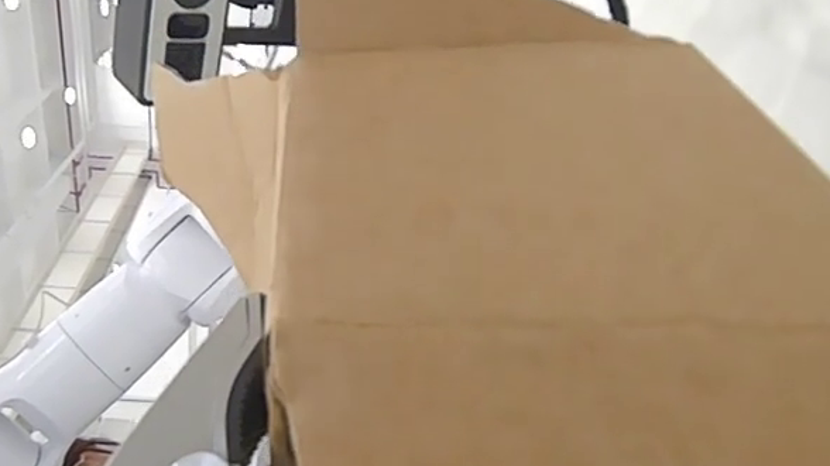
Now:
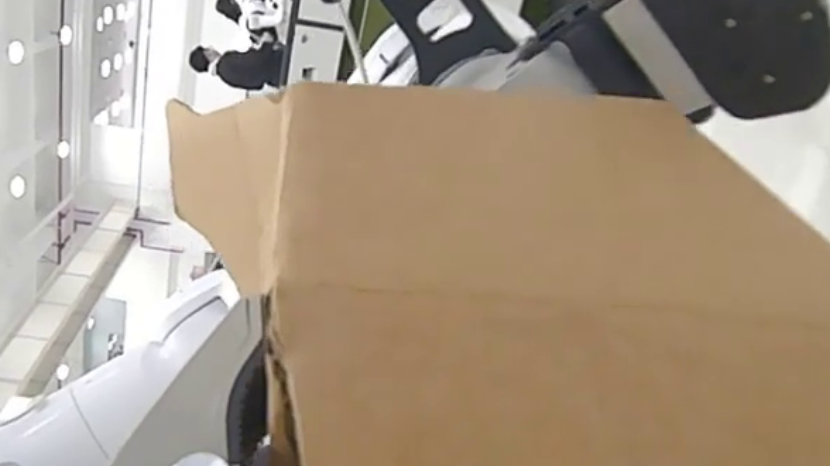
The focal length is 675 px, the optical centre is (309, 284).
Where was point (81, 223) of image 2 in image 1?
[95, 169]
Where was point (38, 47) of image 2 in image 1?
out of view
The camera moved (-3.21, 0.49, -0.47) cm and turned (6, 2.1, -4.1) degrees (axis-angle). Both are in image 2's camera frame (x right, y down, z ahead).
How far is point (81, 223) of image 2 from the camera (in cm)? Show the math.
In image 1: (95, 169)
Lens distortion: small
Corrected for the turn = (95, 169) rotated by (-6, -2.1, 4.1) degrees = (77, 224)
Shift in x = 77 - 81 = -4 px, too small to triangulate
Estimated depth ≈ 740.4 cm
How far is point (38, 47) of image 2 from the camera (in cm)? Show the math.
In image 1: out of view, so can't triangulate
Estimated depth ≈ 709.1 cm
